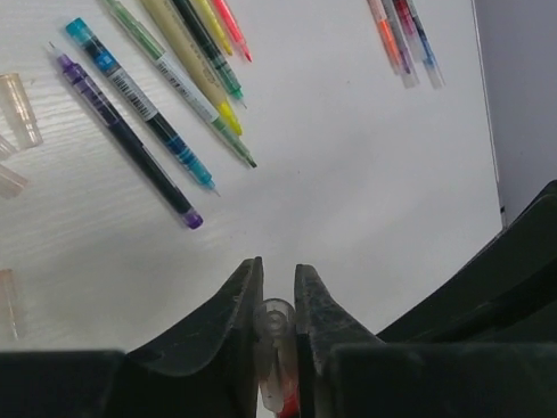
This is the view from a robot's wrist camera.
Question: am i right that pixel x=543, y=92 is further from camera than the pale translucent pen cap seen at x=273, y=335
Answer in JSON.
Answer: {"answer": true}

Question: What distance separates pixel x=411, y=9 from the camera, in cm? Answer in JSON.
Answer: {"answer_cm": 43.9}

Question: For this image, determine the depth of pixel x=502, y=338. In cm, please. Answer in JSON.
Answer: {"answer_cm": 14.2}

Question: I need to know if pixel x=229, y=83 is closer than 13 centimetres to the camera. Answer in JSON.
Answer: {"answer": false}

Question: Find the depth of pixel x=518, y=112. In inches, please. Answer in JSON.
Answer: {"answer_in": 24.3}

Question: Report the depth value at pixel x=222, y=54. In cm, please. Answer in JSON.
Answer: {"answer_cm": 28.9}

